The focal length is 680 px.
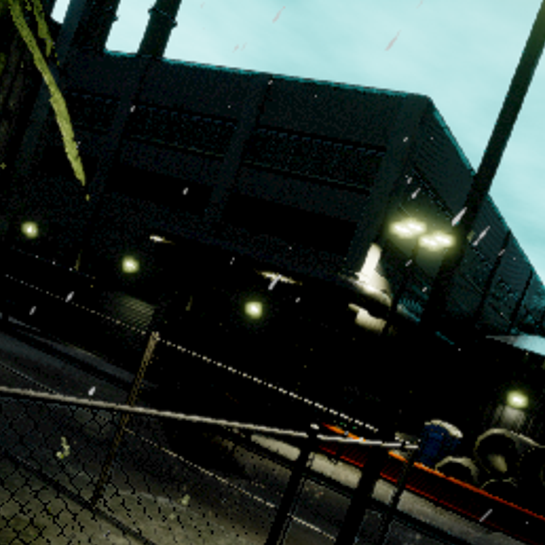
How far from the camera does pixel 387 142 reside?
29296mm

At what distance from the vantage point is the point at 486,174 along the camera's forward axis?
8.57 meters

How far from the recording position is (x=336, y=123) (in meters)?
30.9

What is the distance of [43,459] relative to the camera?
1304cm

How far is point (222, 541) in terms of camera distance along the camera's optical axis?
1162cm

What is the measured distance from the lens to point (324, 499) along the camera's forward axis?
1900 centimetres

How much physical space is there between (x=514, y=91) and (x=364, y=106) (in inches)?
874

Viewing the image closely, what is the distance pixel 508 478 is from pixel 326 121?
17070 mm

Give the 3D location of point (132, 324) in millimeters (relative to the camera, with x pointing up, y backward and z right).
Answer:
(-2875, -34444, -6883)

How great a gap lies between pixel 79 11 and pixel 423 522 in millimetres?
16648

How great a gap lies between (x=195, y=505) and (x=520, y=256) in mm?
36833

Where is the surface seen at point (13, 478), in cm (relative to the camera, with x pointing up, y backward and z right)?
(-355, -1132, -435)

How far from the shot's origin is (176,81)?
121ft

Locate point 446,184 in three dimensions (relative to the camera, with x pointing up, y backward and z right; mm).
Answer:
(3838, -32790, 8340)

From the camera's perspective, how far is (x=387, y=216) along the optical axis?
93.3 ft

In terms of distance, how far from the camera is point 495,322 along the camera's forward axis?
1762 inches
